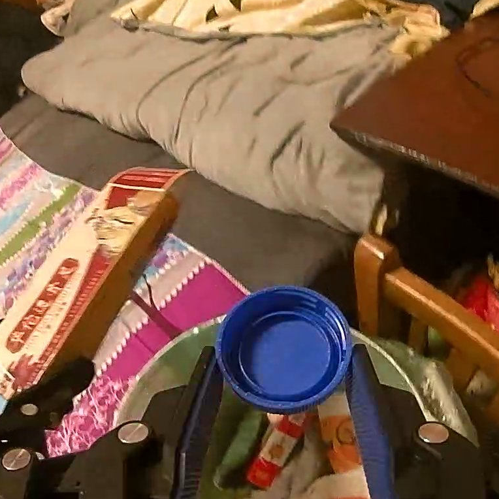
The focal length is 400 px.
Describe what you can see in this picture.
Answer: A gripper holds a blue plastic cap above a lined bin with wrappers in it, near a colourful patterned cloth, a cardboard box, grey bedding and part of a wooden chair.
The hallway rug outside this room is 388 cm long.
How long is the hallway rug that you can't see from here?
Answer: 388 cm
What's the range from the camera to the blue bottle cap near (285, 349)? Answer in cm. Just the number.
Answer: 12.5
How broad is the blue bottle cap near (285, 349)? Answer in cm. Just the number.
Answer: 4.1
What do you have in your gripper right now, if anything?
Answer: a blue plastic cap
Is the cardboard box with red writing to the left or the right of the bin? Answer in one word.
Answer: left
